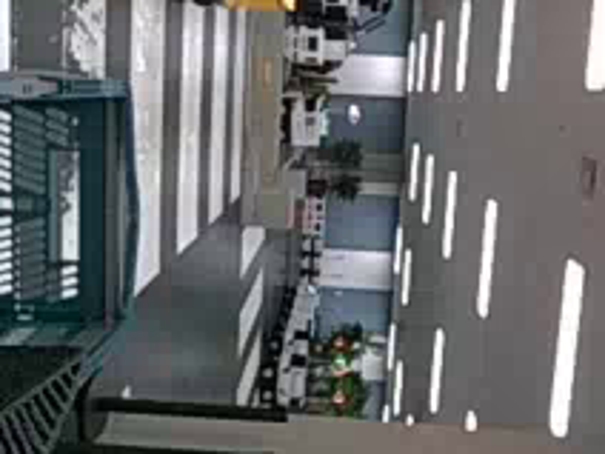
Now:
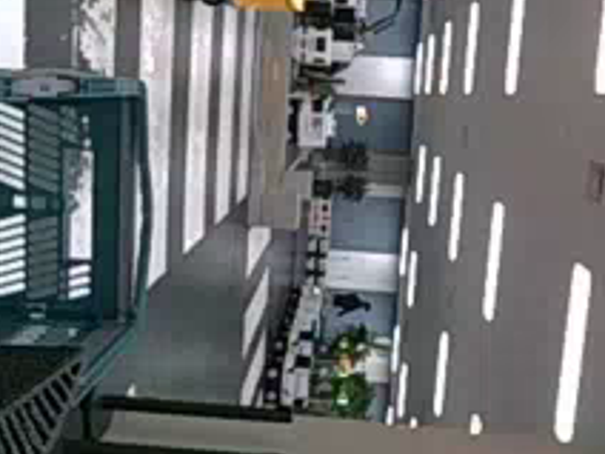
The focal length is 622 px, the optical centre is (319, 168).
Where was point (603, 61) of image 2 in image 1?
[593, 57]
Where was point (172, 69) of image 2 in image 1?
[164, 70]
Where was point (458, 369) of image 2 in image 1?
[452, 366]
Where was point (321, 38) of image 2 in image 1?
[313, 37]
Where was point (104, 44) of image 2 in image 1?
[94, 45]
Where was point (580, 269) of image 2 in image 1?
[573, 266]
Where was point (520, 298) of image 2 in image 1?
[514, 295]
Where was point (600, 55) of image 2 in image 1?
[590, 51]
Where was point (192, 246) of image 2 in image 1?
[186, 247]
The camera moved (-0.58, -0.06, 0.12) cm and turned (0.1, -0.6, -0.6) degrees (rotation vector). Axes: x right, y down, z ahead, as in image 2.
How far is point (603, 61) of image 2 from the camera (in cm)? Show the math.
Match in image 1: (593, 57)
Lens distortion: small
Corrected for the turn = (593, 57) rotated by (-0.1, 0.6, 0.6) degrees = (602, 61)
Disparity in x = 602 - 603 = -1 px, too small to triangulate
Depth ≈ 402.0 cm
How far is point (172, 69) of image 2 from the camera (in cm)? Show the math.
Match in image 1: (164, 70)
Lens distortion: small
Corrected for the turn = (164, 70) rotated by (-0.1, 0.6, 0.6) degrees = (172, 70)
Disparity in y = 70 - 69 = 1 px, too small to triangulate
Depth ≈ 358.5 cm
